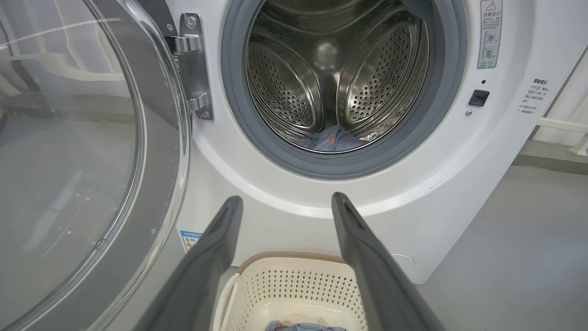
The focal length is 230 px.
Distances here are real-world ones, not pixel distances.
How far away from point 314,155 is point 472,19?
271 millimetres

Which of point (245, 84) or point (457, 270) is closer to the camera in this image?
point (245, 84)

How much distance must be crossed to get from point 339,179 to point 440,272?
1.401 feet

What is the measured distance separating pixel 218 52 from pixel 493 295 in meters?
0.78

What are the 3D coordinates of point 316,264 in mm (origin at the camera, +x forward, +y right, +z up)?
(438, 45, -199)

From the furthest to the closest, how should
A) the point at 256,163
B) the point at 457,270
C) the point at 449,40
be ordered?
the point at 457,270, the point at 256,163, the point at 449,40

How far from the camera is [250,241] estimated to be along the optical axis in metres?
0.46

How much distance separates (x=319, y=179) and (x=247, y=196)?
0.417ft

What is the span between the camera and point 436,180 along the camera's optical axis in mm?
359

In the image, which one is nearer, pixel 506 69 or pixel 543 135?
pixel 506 69

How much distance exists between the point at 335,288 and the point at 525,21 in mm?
498

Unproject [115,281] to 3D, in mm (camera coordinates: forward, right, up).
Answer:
(182, -147, -99)

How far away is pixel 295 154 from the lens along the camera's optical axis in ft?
1.25

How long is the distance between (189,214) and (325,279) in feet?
0.97

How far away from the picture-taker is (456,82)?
11.39 inches

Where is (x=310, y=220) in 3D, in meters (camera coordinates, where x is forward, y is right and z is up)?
(0.417, 0.033, -0.109)

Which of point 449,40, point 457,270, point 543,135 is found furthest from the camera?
point 543,135

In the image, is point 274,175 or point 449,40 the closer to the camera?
point 449,40

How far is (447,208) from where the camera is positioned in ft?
1.25

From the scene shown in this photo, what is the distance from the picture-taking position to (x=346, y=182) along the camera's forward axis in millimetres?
390

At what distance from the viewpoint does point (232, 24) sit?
0.27 metres

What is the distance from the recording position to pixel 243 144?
1.181ft

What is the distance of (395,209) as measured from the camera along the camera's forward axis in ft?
1.28
